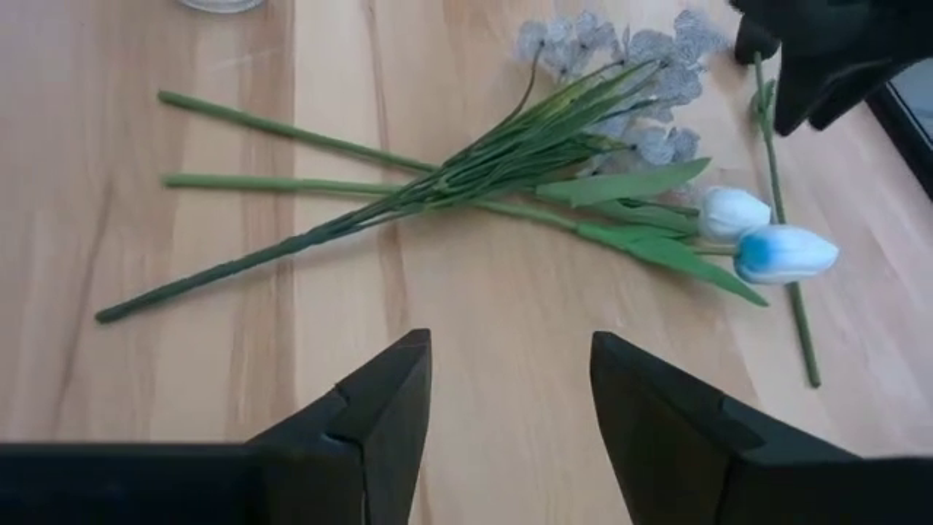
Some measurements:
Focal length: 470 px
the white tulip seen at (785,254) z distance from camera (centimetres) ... 23.9
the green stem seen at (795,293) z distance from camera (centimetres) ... 29.9
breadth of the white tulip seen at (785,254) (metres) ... 0.030
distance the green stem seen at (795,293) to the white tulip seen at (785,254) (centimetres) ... 8.0
